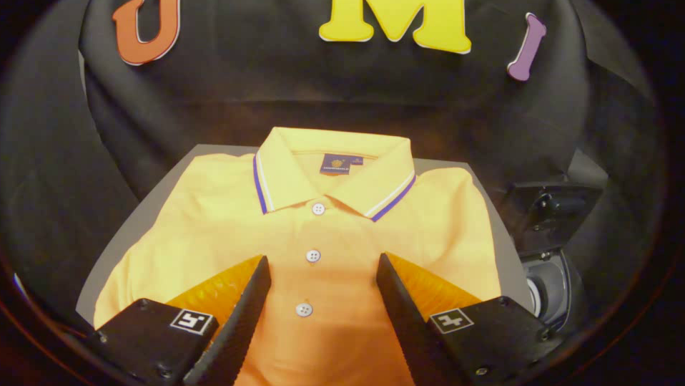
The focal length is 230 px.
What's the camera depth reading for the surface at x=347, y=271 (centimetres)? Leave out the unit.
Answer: 13.2
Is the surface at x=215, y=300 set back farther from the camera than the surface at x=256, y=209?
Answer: no
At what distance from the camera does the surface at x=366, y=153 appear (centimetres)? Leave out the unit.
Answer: 22.2
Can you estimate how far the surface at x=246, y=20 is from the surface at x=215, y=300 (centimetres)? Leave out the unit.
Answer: 55.7
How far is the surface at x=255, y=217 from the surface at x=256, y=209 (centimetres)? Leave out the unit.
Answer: 0.9
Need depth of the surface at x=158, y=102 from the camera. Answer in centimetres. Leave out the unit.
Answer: 43.9
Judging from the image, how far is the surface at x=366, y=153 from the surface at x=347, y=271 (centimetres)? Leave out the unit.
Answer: 13.4
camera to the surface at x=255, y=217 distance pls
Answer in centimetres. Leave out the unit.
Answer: 15.9
